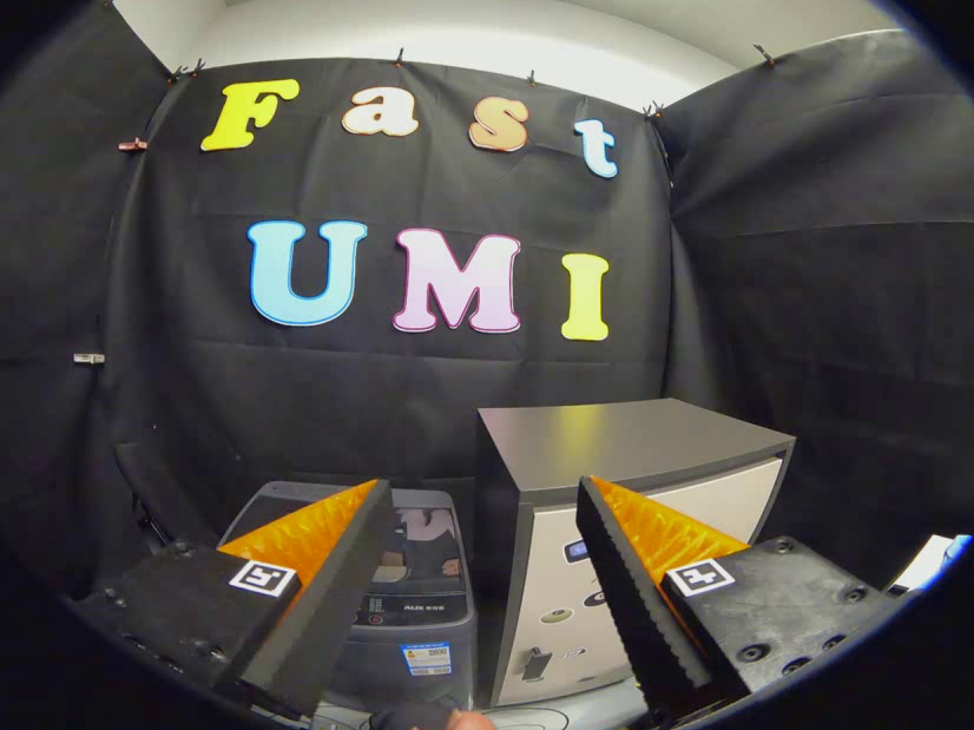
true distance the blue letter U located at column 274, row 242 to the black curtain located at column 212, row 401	19.9 inches.
